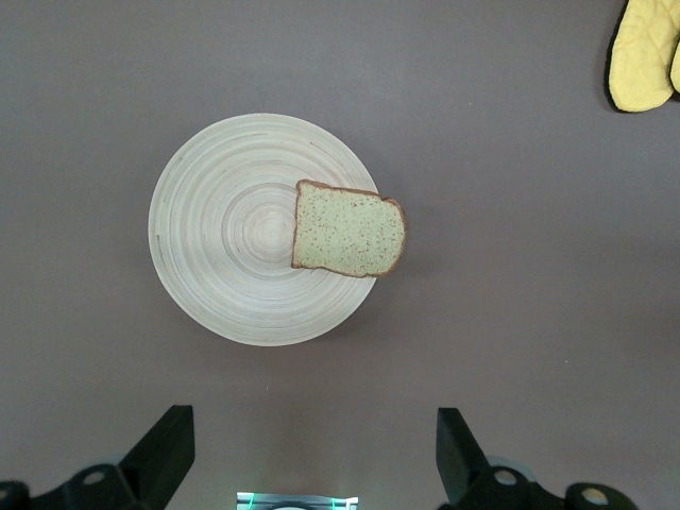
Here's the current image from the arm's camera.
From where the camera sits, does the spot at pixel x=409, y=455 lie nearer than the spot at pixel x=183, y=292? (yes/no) No.
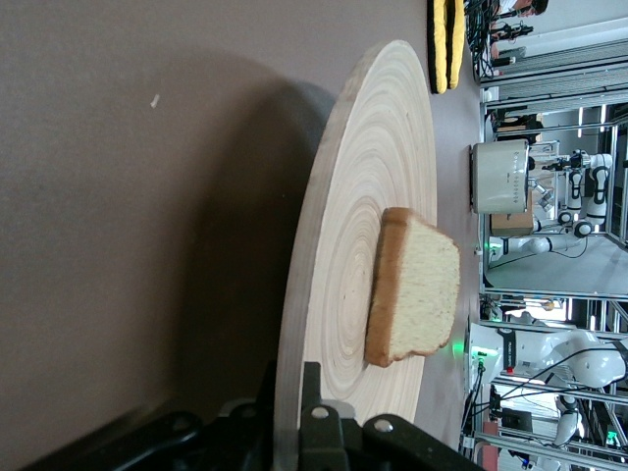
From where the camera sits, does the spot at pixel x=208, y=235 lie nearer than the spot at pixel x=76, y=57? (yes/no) No.
